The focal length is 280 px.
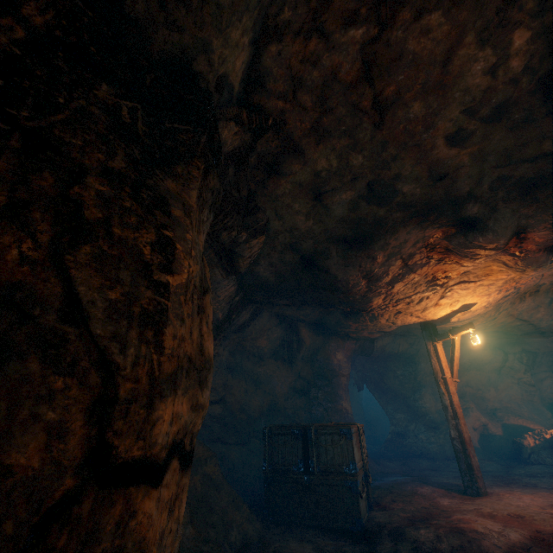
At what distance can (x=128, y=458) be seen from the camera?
3.60 feet

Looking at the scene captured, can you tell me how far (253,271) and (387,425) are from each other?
70.6ft

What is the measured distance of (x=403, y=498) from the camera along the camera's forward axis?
7141mm

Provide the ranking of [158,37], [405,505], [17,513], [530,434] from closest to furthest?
[17,513]
[158,37]
[405,505]
[530,434]

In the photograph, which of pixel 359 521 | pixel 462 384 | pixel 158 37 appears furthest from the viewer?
pixel 462 384

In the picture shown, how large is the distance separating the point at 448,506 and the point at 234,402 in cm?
591

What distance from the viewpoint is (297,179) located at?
428 centimetres

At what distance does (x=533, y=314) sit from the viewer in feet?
31.5

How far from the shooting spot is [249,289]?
768 cm

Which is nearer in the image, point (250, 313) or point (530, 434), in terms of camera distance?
point (250, 313)

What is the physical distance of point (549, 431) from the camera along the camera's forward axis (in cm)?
1244

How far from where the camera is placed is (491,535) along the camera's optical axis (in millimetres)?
4551

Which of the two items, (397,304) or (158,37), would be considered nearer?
(158,37)

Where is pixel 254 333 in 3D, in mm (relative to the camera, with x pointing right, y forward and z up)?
(-752, 9438, -1961)

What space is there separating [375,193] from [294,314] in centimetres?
596

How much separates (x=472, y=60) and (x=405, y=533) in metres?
6.90

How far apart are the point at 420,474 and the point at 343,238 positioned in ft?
32.9

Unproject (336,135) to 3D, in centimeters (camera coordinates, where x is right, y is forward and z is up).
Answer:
(80, 369, 188)

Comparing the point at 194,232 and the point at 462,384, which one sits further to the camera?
the point at 462,384

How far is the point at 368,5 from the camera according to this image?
8.37ft

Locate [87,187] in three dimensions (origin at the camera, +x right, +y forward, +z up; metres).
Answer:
(-0.97, 1.41, 0.46)

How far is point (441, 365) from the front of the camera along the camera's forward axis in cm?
862

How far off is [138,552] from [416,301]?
7.54 metres
